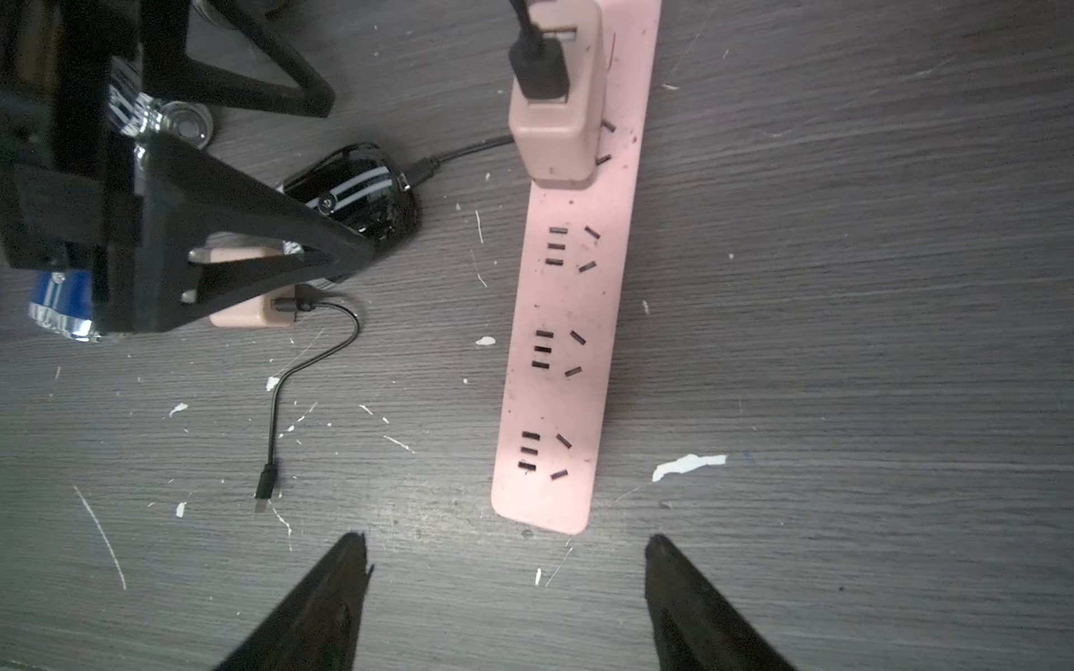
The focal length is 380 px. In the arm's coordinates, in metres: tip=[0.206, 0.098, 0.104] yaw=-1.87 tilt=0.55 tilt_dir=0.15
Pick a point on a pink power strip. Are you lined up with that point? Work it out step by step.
Pink power strip: at (576, 222)
Going straight down, the gripper lands at: (562, 469)
Offset right in the image: about 0.006 m
Offset up in the image: about 0.099 m
Image right, in the arm's axes = (cos(yaw), sin(yaw)) = (cos(-1.87), sin(-1.87)) = (-0.295, -0.956)
Image up, in the arm's axes = (-sin(yaw), cos(yaw)) = (0.956, -0.295)
Move = offset right * image right + offset up * image up = 0.006 * (-0.295, -0.956) + 0.099 * (0.956, -0.295) = (0.093, -0.035) m
Target = tip + move = (0.206, 0.098) + (0.093, -0.035) = (0.299, 0.063) m
Distance to move = sqrt(0.093^2 + (-0.035)^2) = 0.099 m
Lined up (within 0.02 m)? 0.099 >= 0.02, so no
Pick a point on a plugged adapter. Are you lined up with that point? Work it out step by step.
Plugged adapter: at (554, 127)
Going straight down, the gripper lands at: (562, 469)
Offset right in the image: about 0.004 m
Offset up in the image: about 0.115 m
Image right, in the arm's axes = (cos(yaw), sin(yaw)) = (cos(-1.87), sin(-1.87)) = (-0.295, -0.956)
Image up, in the arm's axes = (-sin(yaw), cos(yaw)) = (0.956, -0.295)
Move = offset right * image right + offset up * image up = 0.004 * (-0.295, -0.956) + 0.115 * (0.956, -0.295) = (0.109, -0.038) m
Target = tip + move = (0.206, 0.098) + (0.109, -0.038) = (0.315, 0.060) m
Distance to move = sqrt(0.109^2 + (-0.038)^2) = 0.115 m
Lined up (within 0.02 m)? 0.115 >= 0.02, so no
